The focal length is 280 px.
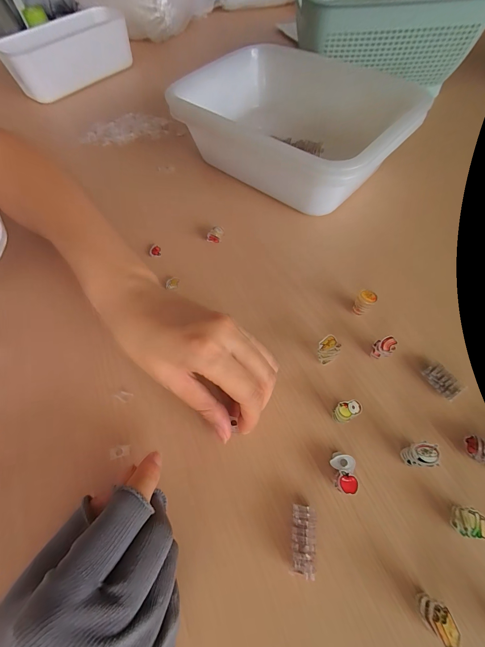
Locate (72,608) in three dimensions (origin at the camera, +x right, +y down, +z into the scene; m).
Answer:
(-0.068, 0.114, 0.111)

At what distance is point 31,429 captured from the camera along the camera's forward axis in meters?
0.214

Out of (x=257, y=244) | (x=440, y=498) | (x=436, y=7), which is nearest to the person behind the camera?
(x=440, y=498)

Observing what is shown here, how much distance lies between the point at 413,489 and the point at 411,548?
1.29 inches

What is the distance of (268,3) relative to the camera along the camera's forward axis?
666 mm

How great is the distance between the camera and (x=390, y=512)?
0.179m

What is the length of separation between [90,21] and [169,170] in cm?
37.8

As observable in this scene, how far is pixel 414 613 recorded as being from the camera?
156 mm

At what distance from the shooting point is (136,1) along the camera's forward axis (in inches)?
21.01

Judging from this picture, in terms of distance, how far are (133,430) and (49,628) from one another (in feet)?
0.365

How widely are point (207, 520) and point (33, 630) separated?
0.303 ft

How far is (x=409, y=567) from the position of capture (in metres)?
0.166

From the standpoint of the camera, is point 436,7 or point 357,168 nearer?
point 357,168

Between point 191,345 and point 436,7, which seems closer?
point 191,345

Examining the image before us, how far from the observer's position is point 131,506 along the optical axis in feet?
0.464

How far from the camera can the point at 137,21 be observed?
22.36 inches

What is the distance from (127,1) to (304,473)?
0.845m

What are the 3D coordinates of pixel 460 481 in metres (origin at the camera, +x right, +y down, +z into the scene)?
(0.144, 0.105, 0.185)

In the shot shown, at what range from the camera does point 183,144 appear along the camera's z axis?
403 millimetres

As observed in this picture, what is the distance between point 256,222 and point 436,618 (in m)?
0.325

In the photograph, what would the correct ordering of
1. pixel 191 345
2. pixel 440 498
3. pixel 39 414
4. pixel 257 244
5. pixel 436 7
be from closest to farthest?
pixel 191 345, pixel 440 498, pixel 39 414, pixel 257 244, pixel 436 7

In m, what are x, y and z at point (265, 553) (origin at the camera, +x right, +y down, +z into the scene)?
(0.014, 0.142, 0.172)
